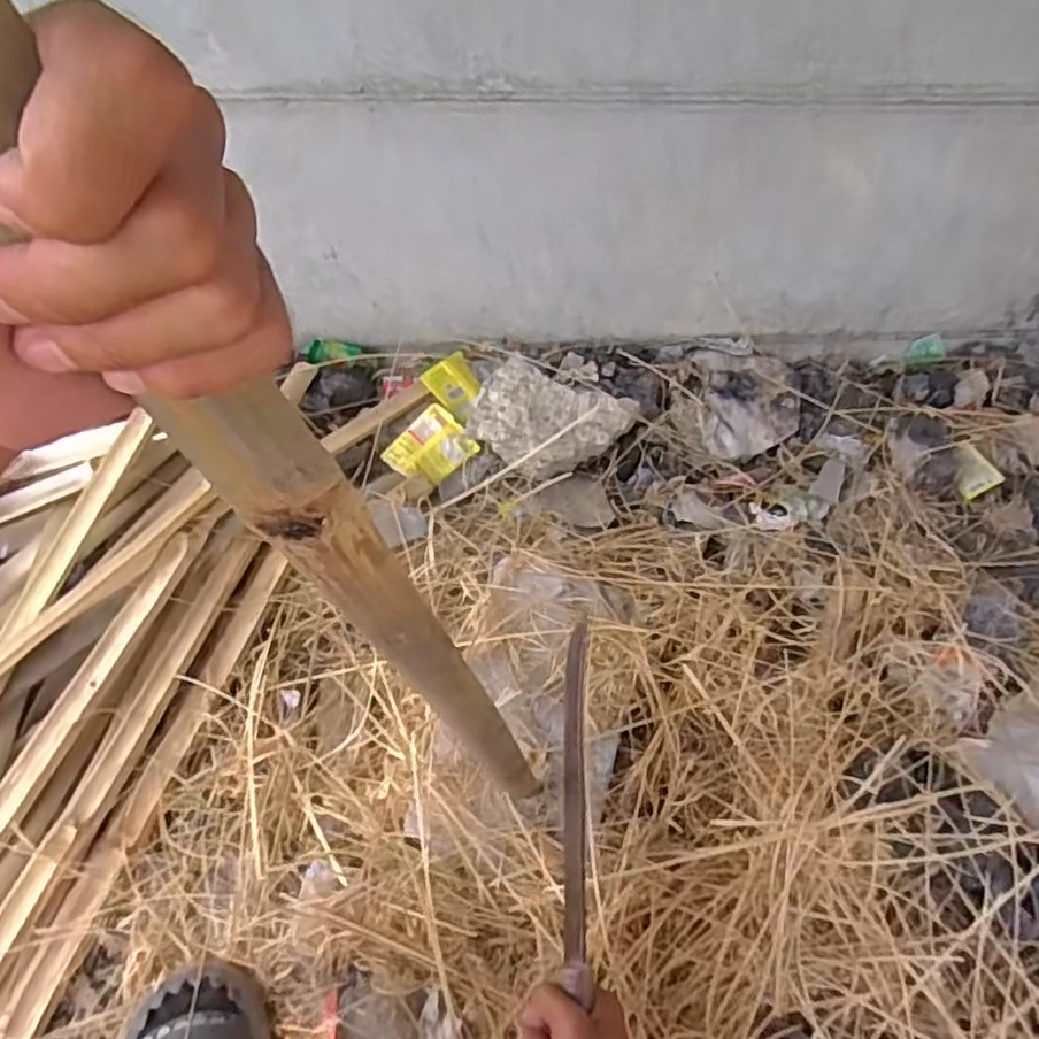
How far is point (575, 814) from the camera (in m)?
0.623
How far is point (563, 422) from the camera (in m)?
1.119
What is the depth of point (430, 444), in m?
1.173
